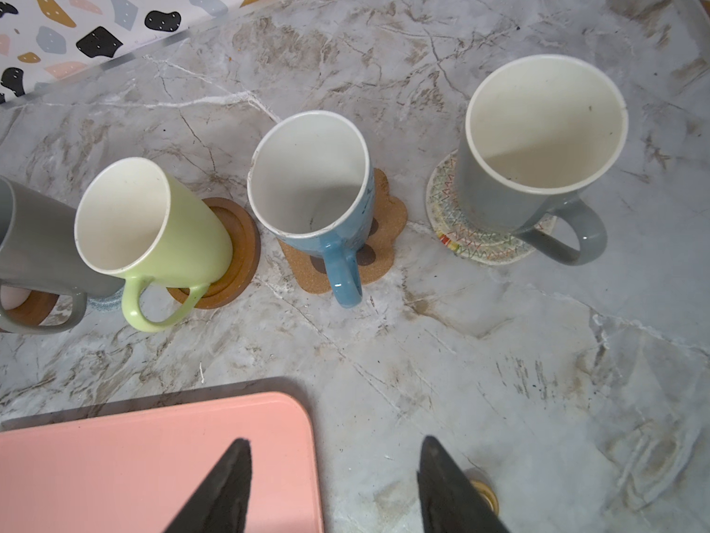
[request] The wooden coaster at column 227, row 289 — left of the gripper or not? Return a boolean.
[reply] true
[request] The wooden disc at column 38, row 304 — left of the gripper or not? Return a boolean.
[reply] true
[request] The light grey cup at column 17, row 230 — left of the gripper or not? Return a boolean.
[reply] true
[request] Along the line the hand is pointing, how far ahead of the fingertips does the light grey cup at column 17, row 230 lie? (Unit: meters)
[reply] roughly 0.168 meters
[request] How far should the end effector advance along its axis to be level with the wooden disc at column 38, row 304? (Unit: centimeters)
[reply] roughly 24.8 centimeters
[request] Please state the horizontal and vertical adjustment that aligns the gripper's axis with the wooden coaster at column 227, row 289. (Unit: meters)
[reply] 0.101 meters to the left, 0.064 meters down
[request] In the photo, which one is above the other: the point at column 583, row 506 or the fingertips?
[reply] the fingertips
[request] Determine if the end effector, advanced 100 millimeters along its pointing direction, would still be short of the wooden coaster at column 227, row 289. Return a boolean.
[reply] true
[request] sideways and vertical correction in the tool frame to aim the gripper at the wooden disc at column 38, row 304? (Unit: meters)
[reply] 0.331 meters to the left, 0.104 meters down
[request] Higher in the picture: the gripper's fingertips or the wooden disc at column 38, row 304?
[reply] the wooden disc at column 38, row 304
